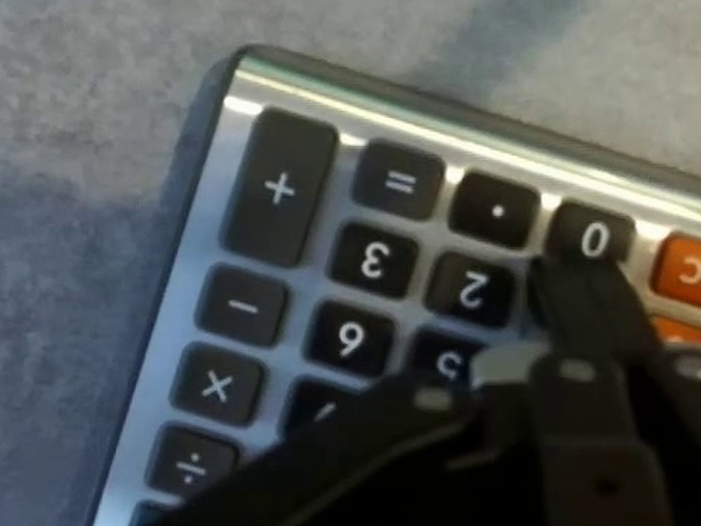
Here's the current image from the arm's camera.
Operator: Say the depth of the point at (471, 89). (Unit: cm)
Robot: It's roughly 19 centimetres from the lens.
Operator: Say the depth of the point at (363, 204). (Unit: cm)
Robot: It's roughly 18 centimetres from the lens.
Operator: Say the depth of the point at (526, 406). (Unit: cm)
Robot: It's roughly 13 centimetres from the lens.
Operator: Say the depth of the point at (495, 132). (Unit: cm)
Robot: It's roughly 18 centimetres from the lens.
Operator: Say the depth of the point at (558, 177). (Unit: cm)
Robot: It's roughly 18 centimetres from the lens.
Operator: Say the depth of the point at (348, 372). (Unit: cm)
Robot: It's roughly 18 centimetres from the lens.
